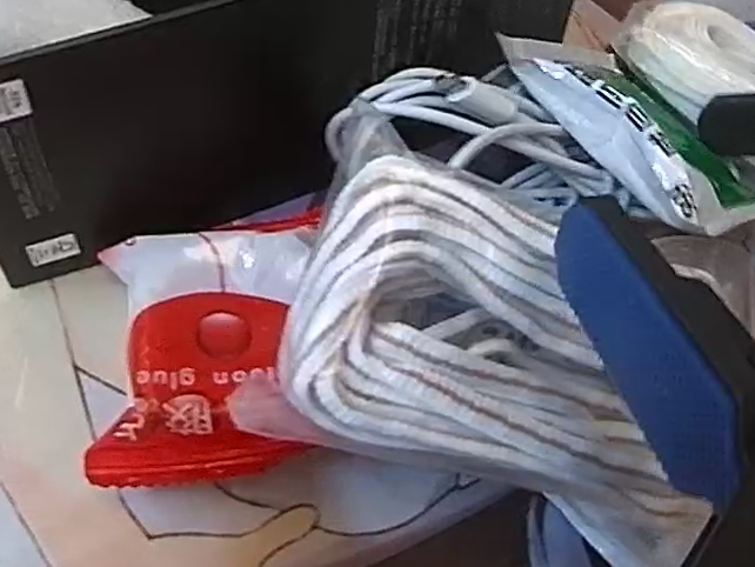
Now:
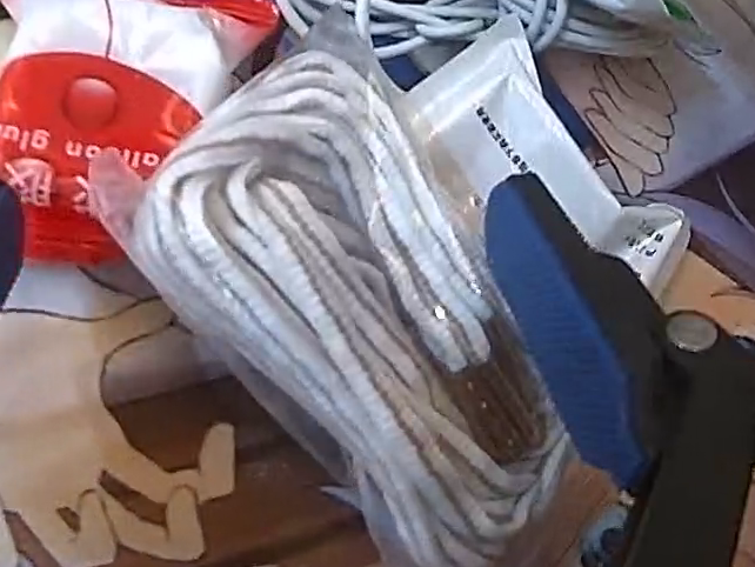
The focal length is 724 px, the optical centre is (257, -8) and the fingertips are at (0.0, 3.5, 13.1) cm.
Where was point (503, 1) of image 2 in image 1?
[575, 184]
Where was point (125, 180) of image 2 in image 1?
[271, 392]
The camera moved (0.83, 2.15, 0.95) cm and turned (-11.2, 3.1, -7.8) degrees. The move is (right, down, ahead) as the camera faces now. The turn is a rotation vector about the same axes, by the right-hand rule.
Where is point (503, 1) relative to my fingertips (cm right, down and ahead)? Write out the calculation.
Match in image 1: (575, 184)
Lens distortion: too large to triangulate
Estimated depth ≈ 16.2 cm
Right of the camera ≈ 5.7 cm
Down from the camera ≈ 0.2 cm
From the fingertips = (right, down, depth) - fingertips = (5.7, 0.2, 16.2) - (0.0, 3.5, 13.1) = (5.7, -3.3, 3.1) cm
Is that point where the fingertips would close? no
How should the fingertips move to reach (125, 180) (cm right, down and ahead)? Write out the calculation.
Match in image 1: (271, 392)
Lens distortion: too large to triangulate
Estimated depth ≈ 12.5 cm
Right of the camera ≈ -2.4 cm
Down from the camera ≈ 3.4 cm
From the fingertips = (right, down, depth) - fingertips = (-2.4, 3.4, 12.5) - (0.0, 3.5, 13.1) = (-2.4, -0.1, -0.6) cm
Is that point where the fingertips would close? maybe
